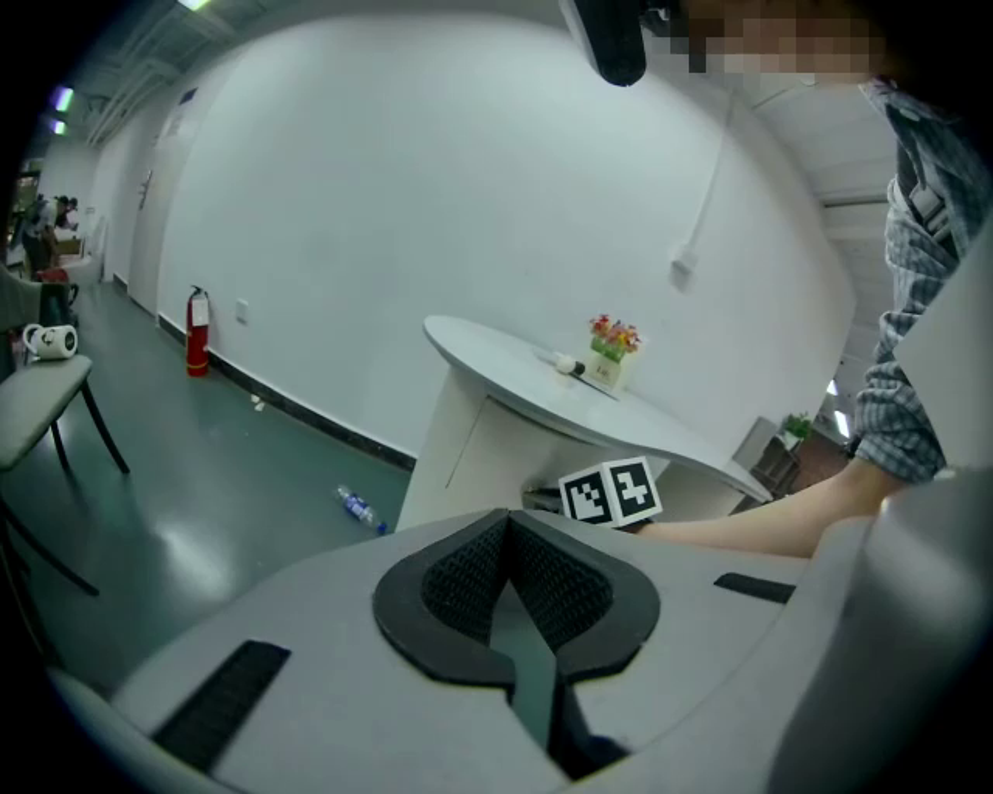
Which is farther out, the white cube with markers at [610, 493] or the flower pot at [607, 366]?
the flower pot

